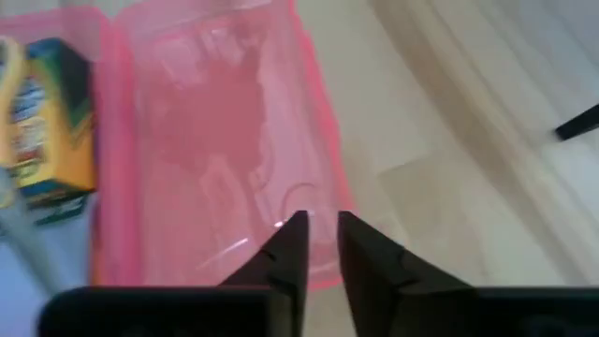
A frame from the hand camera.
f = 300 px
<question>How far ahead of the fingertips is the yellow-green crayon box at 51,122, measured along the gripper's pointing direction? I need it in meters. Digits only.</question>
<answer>0.082</answer>
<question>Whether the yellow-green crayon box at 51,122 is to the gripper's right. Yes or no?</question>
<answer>No</answer>
